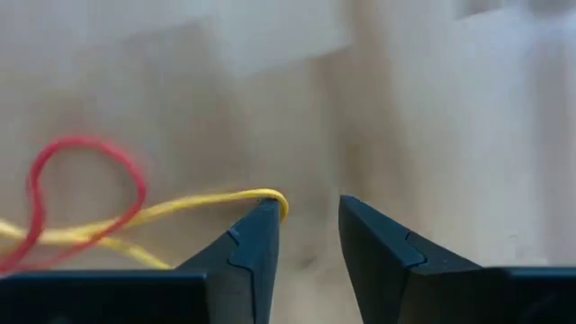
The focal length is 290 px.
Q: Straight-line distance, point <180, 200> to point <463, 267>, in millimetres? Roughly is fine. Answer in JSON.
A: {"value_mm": 84}
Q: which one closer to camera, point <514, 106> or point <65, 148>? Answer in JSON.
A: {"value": "point <65, 148>"}
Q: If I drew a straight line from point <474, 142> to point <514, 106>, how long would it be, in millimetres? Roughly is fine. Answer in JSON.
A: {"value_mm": 21}
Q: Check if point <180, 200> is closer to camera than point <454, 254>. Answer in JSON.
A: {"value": false}
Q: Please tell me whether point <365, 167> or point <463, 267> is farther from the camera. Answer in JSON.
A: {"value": "point <365, 167>"}
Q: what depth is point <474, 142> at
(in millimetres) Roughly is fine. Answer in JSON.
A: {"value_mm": 114}
